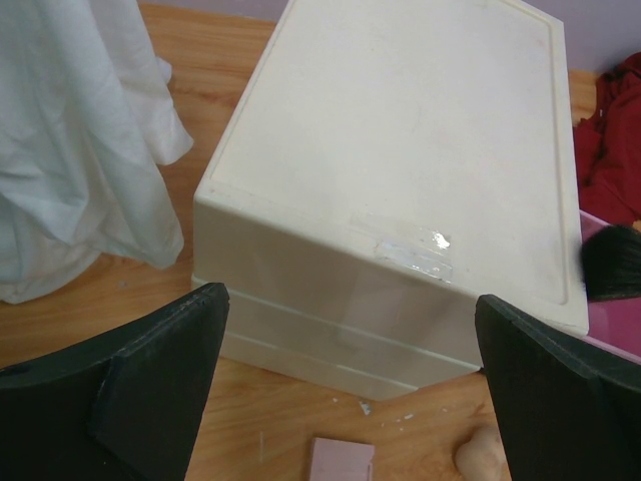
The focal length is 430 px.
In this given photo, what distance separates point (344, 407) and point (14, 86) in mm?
316

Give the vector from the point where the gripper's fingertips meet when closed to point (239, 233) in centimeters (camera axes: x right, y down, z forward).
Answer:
(-4.2, -2.3, 2.3)

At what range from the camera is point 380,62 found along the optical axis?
21.8 centimetres

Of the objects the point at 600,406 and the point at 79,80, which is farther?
the point at 79,80

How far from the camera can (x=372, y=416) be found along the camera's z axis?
0.375 metres

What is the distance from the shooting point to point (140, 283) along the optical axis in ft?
1.233

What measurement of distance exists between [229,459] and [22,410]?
31.2 cm

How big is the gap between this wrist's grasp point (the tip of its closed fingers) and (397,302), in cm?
4.8

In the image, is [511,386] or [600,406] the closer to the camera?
[600,406]

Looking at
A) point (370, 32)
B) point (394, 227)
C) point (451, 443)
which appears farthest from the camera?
point (451, 443)

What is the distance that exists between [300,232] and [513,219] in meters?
0.101

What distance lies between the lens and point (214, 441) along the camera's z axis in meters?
0.337

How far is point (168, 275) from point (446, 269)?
282 mm

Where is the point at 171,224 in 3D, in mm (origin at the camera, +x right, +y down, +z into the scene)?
(-76, -8, 227)

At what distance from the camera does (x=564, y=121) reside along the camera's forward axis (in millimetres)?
236

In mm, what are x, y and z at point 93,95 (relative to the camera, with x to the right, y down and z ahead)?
(-78, -50, 154)

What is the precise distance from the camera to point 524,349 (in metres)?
0.103

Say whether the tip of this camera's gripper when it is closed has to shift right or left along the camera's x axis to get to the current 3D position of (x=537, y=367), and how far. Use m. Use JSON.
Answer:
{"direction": "right", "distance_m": 0.040}

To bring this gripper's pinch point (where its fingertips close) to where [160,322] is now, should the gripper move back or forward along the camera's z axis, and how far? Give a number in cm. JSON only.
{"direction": "back", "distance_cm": 4.1}

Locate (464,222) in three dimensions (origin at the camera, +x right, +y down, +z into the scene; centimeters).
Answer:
(6.3, -0.8, 18.5)

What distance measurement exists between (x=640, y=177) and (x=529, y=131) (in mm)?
545

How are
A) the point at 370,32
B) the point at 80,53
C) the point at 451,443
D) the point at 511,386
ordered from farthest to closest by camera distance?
the point at 451,443
the point at 370,32
the point at 80,53
the point at 511,386

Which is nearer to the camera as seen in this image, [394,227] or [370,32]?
[394,227]

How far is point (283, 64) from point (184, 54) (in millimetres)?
350

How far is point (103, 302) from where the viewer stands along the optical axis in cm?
36.2

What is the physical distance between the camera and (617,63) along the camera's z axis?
0.718m

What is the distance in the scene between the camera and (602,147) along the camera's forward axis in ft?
1.977
